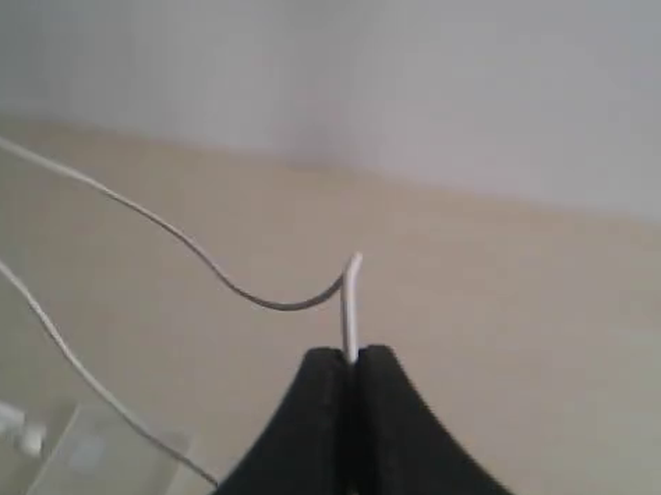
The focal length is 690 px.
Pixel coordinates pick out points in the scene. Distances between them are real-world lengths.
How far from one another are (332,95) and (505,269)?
0.849 ft

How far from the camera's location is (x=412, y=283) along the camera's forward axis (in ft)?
2.32

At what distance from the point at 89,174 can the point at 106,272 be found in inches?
5.86

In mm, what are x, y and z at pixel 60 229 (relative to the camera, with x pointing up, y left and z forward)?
(20, 289, 745)

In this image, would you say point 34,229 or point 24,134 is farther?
point 24,134

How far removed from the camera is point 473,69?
65.6 cm

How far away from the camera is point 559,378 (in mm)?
640

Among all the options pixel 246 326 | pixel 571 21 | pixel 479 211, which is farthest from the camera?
pixel 479 211

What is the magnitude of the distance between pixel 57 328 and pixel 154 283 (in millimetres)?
97

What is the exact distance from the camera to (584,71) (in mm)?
627

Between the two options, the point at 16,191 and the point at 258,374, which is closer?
the point at 258,374

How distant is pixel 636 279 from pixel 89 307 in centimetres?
55.1

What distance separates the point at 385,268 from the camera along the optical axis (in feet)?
2.36

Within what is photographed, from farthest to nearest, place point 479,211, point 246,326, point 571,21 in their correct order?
point 479,211, point 246,326, point 571,21

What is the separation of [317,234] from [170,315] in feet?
0.58

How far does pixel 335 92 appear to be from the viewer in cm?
72.4

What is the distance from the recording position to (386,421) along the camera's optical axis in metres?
0.09

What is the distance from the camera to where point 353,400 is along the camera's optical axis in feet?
0.34

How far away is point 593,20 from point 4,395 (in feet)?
2.01

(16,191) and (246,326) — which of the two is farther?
(16,191)

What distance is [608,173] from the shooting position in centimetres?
71.6

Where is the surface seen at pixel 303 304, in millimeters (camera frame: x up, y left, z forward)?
(-56, 27, 682)

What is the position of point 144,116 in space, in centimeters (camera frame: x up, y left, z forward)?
(15.9, 22.6, 83.1)
